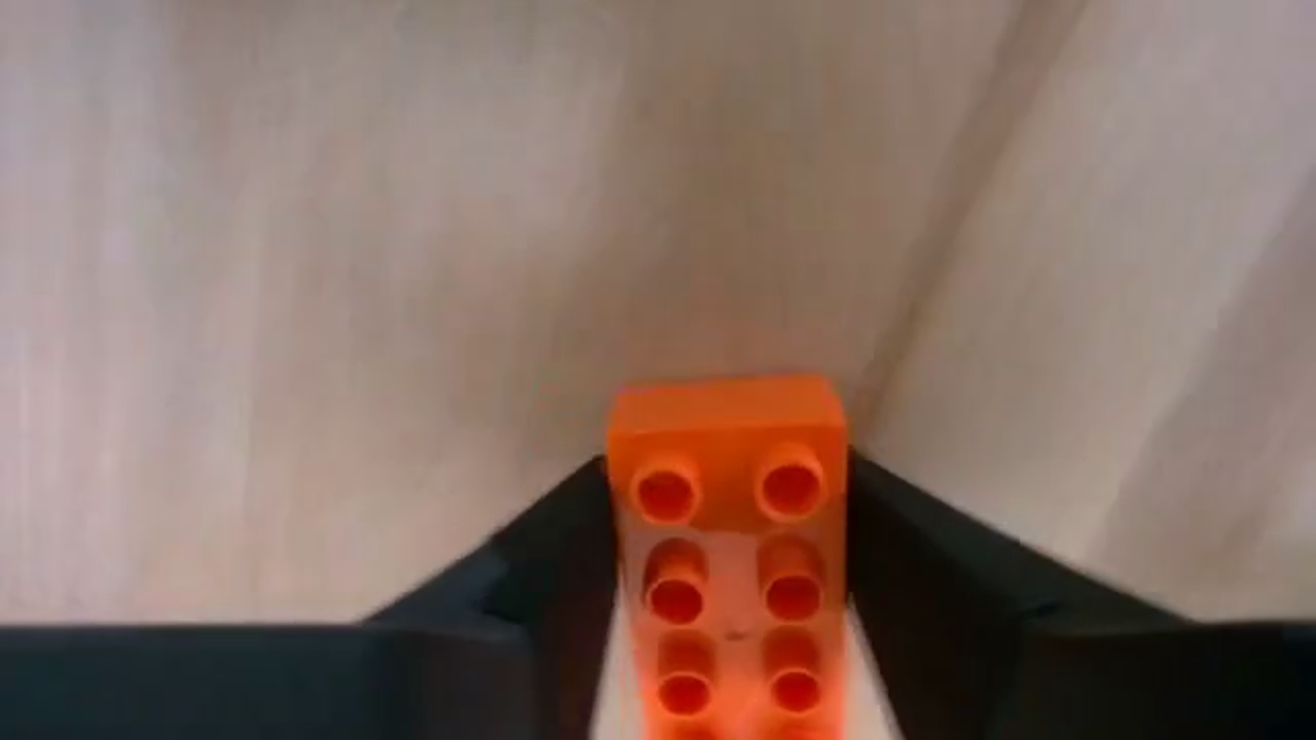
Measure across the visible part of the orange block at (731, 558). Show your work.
True span ~ 3.1 cm
Edge pixels: (619, 558), (844, 558)
Apparent span = 844 - 619 = 225 px
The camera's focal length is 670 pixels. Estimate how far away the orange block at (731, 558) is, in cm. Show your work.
Depth = focal length * true span / apparent span = 670 * 3.1 / 225 = 9.2 cm
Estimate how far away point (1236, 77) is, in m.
0.086
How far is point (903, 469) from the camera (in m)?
0.107
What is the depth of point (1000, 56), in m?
0.087
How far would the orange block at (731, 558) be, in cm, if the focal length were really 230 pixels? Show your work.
Depth = focal length * true span / apparent span = 230 * 3.1 / 225 = 3.2 cm
